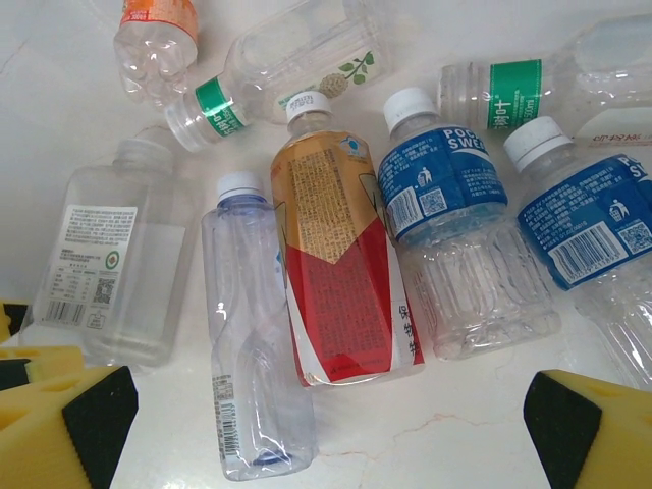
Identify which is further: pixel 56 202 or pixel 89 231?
pixel 56 202

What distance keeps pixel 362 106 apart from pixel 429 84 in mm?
50

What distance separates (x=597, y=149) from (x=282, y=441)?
0.774 feet

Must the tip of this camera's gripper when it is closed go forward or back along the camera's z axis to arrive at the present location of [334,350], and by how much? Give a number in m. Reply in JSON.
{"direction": "forward", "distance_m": 0.098}

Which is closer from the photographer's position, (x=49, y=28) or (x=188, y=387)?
(x=188, y=387)

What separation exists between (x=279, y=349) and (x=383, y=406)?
0.073 m

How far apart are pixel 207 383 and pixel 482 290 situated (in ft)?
0.621

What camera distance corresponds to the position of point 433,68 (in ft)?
0.953

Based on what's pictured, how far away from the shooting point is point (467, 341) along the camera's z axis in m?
0.192

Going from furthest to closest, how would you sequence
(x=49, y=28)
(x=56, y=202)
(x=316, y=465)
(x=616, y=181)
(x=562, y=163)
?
(x=49, y=28) > (x=56, y=202) > (x=316, y=465) > (x=562, y=163) > (x=616, y=181)

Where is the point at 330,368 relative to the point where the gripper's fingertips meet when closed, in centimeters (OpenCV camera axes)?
(0.2, 2.5, 9.7)

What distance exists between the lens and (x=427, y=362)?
0.241m

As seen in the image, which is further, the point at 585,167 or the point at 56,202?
the point at 56,202

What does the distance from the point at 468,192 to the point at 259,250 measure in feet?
0.409

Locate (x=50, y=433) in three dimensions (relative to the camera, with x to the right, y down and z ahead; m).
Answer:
(-0.047, 0.032, 0.068)

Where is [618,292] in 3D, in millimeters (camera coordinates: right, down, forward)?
(131, 22, 176)

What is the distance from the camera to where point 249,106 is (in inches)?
10.83

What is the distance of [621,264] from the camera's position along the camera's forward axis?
17.4 cm

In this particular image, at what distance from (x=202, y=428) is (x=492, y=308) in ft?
0.656

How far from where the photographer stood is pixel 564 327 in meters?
0.227

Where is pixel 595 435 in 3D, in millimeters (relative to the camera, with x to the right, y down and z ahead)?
(49, 34, 71)

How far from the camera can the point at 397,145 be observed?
23.4 cm

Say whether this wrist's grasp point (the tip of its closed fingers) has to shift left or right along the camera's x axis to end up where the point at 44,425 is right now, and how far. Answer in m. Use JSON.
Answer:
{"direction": "left", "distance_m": 0.048}

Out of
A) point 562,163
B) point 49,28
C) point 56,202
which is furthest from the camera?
point 49,28

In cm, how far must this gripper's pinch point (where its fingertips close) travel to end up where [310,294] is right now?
10.9

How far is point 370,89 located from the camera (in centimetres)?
29.8

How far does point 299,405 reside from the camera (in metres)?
0.220
